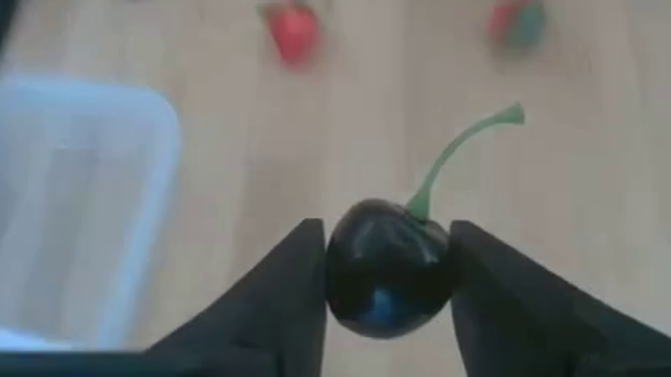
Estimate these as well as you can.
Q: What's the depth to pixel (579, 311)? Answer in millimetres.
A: 72 millimetres
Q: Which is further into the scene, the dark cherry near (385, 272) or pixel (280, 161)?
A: pixel (280, 161)
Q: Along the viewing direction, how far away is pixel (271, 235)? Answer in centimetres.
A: 31 centimetres
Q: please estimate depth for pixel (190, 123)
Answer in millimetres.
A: 339 millimetres
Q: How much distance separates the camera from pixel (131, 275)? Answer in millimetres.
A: 303 millimetres
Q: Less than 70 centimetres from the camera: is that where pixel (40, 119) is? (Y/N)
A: Y
